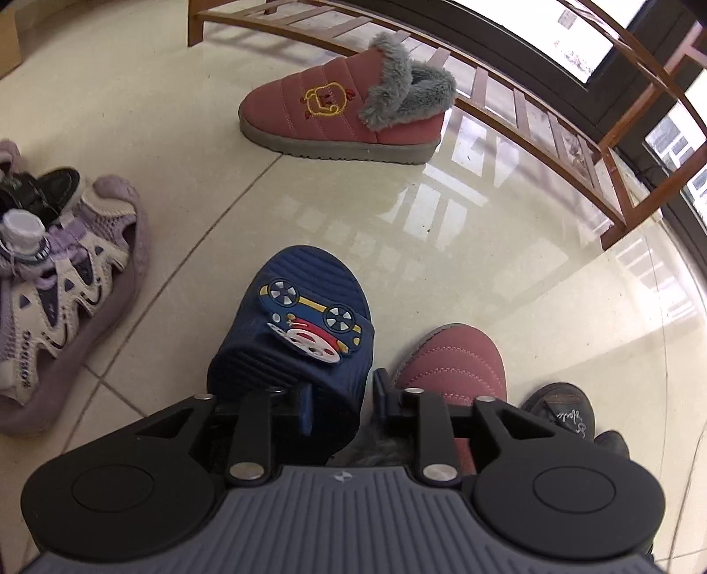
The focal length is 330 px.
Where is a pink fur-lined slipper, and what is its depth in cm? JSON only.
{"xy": [345, 111], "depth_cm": 24.0}
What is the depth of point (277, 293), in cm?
16.3
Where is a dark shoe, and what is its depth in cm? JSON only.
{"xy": [561, 411], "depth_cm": 19.6}
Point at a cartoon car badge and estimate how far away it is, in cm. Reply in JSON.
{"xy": [312, 319], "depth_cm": 16.2}
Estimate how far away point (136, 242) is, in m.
0.179
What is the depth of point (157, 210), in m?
0.217
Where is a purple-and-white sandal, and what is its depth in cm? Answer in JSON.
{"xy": [66, 287], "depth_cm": 13.8}
